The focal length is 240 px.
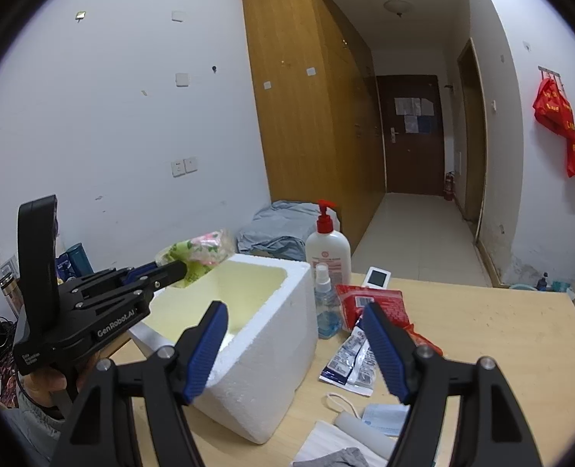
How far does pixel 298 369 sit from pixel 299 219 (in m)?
1.331

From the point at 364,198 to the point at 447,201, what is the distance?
6.037 ft

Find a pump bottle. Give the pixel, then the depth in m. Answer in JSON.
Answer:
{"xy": [328, 247], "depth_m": 0.385}

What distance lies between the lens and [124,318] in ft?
0.403

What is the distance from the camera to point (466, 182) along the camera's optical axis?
2.246 metres

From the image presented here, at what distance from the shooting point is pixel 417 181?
11.319ft

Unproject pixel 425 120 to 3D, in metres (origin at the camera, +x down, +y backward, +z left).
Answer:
(-1.838, -2.977, -2.182)

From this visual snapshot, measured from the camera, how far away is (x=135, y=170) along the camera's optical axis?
937 millimetres

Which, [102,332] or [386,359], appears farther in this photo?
[102,332]

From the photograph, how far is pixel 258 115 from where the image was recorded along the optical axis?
1674 mm

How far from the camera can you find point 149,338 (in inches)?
7.20

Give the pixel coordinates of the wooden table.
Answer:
[506,327]

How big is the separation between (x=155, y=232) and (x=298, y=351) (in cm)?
107.6

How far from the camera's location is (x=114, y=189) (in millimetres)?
850

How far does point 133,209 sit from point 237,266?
3.093ft

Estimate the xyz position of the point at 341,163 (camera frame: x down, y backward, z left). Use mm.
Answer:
(-512, -1626, -385)

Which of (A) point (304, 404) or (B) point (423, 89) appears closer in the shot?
(A) point (304, 404)

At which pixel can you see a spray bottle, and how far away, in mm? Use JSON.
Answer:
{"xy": [325, 304], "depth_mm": 335}

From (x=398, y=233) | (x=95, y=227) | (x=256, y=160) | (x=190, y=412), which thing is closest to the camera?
(x=190, y=412)

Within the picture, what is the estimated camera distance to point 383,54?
2801mm
